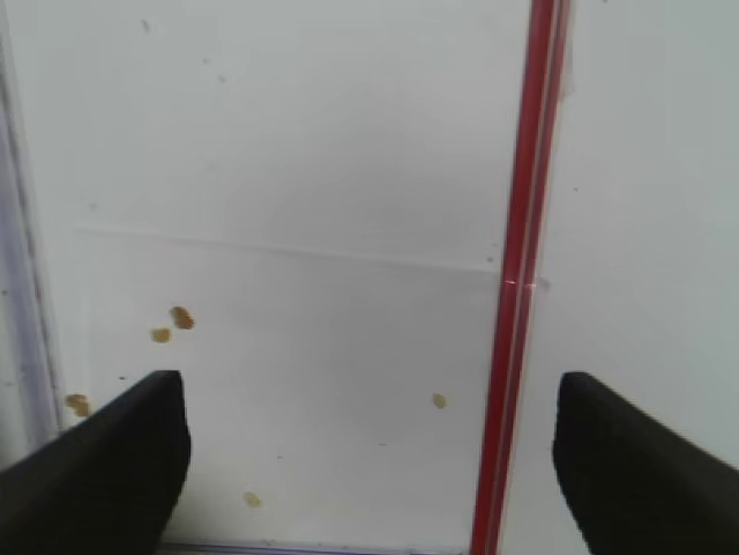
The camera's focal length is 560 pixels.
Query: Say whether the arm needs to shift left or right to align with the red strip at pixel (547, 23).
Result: right
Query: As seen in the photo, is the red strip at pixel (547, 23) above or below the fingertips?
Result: above
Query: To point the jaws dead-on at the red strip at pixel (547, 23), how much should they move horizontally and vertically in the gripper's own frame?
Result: right by 51 mm, up by 77 mm
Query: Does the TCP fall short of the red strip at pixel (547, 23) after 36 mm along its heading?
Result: yes
